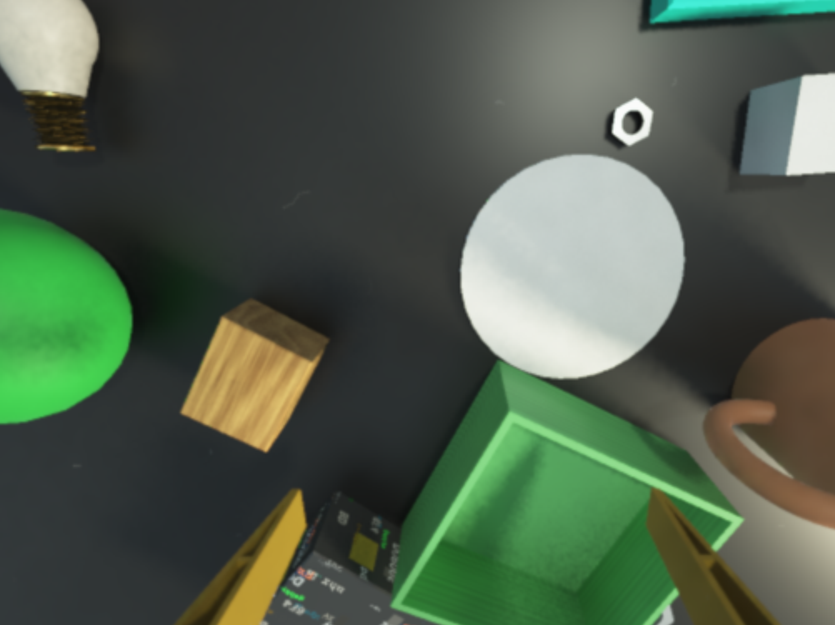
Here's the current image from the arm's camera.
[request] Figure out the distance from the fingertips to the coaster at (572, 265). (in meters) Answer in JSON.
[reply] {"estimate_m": 0.105}
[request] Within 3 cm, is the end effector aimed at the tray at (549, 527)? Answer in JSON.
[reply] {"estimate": false}
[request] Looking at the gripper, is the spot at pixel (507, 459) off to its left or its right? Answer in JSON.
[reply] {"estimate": "right"}
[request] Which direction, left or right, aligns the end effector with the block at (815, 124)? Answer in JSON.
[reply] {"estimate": "right"}
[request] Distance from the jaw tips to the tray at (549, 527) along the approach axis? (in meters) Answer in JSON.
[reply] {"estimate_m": 0.083}
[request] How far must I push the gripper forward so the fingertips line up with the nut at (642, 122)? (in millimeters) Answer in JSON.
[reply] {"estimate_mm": 77}
